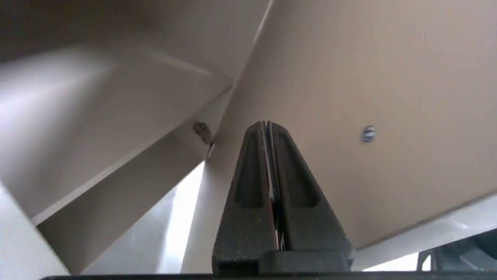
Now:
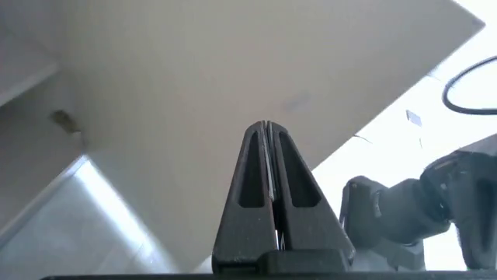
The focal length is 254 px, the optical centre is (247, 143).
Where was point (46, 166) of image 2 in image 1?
[171, 166]
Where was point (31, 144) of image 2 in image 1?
[162, 145]
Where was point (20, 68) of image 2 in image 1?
[202, 83]
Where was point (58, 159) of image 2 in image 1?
[180, 162]
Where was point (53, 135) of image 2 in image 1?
[179, 141]
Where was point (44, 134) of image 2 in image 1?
[172, 138]
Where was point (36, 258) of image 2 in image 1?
[144, 245]
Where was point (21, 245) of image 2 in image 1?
[135, 231]
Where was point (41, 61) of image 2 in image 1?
[214, 80]
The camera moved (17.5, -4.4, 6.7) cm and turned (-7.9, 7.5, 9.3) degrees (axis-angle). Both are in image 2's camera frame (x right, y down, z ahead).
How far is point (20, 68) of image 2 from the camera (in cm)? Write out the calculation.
In image 1: (202, 83)
Lens distortion: small
Corrected for the turn = (202, 83) rotated by (7.9, -7.5, -9.3) degrees = (151, 53)
Shift in x = 151 − 20 = 131 px
Pixels from centre = 151 − 247 = -96 px
Depth = (focal length × move right − pixels from centre × move ahead) / shift = (254 × 17.5 − (-96) × 6.7) / 131 = (4445 − (-643.2)) / 131 = 5088.2 / 131 = 38.8 cm
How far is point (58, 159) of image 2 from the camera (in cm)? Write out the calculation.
In image 1: (180, 162)
Lens distortion: small
Corrected for the turn = (180, 162) rotated by (7.9, -7.5, -9.3) degrees = (145, 141)
Shift in x = 145 − 58 = 87 px
Pixels from centre = 145 − 247 = -102 px
Depth = (focal length × move right − pixels from centre × move ahead) / shift = (254 × 17.5 − (-102) × 6.7) / 87 = (4445 − (-683.4)) / 87 = 5128.4 / 87 = 58.9 cm
